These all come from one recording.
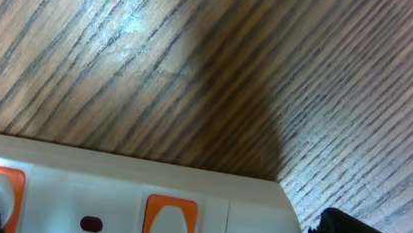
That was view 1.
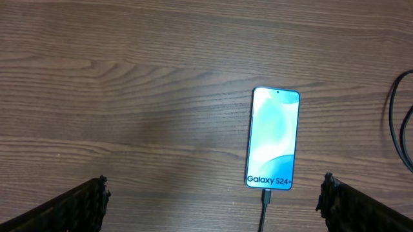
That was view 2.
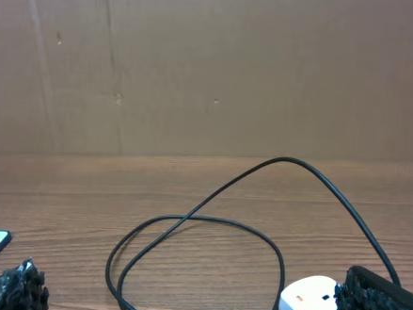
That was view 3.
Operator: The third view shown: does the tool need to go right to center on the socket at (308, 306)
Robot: Yes.
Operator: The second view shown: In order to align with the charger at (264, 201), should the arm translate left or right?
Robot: right
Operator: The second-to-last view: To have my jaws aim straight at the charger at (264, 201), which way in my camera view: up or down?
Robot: down
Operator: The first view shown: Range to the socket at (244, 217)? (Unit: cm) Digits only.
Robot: 10
